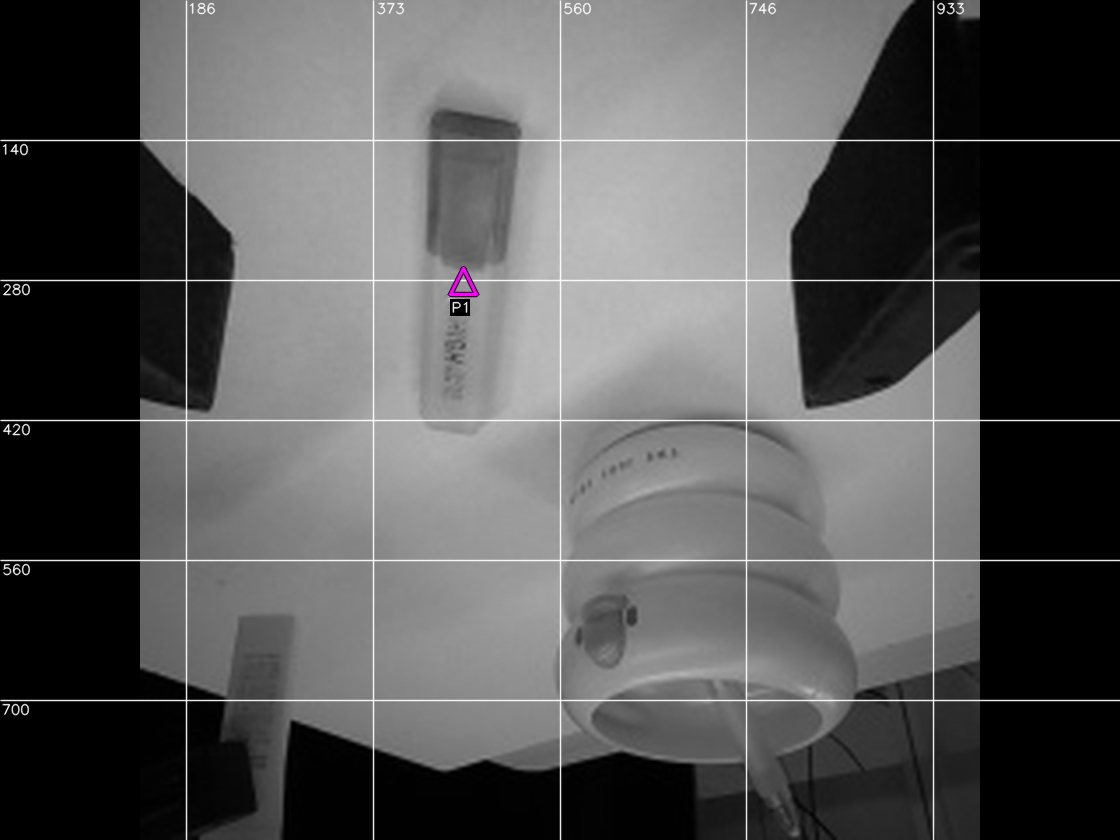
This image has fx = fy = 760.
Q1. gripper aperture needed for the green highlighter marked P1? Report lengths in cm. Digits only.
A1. 2.4

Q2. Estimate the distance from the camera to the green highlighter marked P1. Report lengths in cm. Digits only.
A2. 23.2

